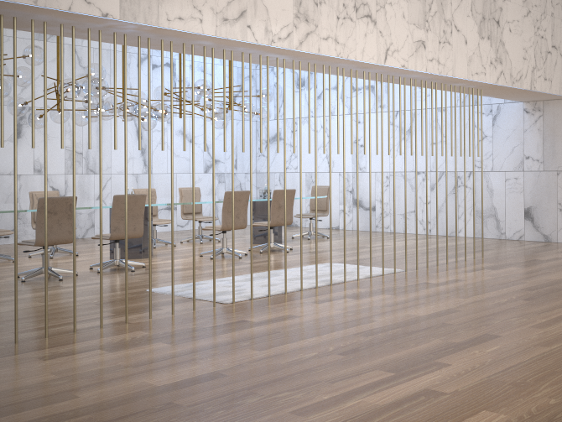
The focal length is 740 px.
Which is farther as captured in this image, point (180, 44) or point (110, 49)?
point (110, 49)

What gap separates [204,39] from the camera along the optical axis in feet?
22.4

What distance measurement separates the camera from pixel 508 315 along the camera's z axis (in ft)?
21.3

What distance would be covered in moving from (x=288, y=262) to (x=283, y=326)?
172 inches

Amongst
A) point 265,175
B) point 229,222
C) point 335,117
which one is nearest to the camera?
point 229,222

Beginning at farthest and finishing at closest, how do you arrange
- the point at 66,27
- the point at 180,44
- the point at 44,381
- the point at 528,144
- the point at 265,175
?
the point at 265,175, the point at 528,144, the point at 180,44, the point at 66,27, the point at 44,381

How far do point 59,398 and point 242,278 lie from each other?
4555 mm

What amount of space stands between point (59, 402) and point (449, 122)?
1118 cm

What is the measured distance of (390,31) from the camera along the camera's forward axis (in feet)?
28.0

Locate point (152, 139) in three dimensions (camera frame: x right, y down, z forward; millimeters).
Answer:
(-2715, -1515, 15887)

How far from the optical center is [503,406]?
13.1 ft

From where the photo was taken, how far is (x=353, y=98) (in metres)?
15.8

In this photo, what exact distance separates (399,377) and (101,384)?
1803 mm

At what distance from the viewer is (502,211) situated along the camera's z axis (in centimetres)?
1346

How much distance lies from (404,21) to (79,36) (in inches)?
154

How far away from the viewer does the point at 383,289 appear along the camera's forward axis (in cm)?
803

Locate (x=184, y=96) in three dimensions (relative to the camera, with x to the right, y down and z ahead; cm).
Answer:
(-88, -104, 680)

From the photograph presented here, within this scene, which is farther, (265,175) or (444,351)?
(265,175)

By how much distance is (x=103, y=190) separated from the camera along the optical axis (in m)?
15.1

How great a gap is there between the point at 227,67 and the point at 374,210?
4935 mm

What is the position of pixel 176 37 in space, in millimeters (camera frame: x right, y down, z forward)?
(-947, -1578, 6754)

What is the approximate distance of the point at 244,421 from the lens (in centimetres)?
389
